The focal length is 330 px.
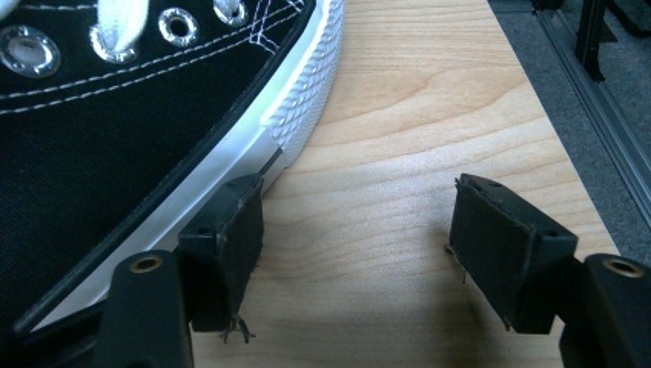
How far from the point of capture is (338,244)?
106 mm

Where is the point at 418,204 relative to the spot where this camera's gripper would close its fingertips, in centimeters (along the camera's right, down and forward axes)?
(2.3, 0.1, 0.0)

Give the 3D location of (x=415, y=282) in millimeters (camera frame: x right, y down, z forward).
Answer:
(27, 30, 100)

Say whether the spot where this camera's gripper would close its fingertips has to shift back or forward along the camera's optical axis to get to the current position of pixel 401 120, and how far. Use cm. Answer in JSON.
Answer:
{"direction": "forward", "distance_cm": 1.8}

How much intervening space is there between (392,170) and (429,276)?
3.8 centimetres

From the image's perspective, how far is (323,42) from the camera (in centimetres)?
11.1

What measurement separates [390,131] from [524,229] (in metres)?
0.072

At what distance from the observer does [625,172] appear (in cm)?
80.1

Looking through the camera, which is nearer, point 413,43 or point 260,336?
point 260,336

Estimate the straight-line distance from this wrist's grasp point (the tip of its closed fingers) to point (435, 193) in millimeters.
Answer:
29

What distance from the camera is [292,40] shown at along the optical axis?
103 millimetres

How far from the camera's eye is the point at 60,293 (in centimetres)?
6.9

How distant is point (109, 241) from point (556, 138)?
148 mm

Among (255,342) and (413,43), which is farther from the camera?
(413,43)

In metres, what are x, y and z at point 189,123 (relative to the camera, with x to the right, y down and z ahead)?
(-0.035, -0.015, 0.085)

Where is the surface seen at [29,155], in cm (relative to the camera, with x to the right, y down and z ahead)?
(-6.0, -0.6, 6.7)

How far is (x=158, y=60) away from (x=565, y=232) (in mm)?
98

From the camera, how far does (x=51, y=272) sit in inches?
2.69

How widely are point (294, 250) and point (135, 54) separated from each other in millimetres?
68

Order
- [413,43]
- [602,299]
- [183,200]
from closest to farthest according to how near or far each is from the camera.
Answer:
[602,299] < [183,200] < [413,43]

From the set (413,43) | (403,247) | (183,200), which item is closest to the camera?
(183,200)

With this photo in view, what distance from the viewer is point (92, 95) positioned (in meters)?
0.074

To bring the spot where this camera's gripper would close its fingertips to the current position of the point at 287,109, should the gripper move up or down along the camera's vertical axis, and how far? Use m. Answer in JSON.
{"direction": "up", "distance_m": 0.029}

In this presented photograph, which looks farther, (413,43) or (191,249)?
(413,43)

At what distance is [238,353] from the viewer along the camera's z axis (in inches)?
3.59

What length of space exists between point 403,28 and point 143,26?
11.8cm

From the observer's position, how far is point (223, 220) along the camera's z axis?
6.6 cm
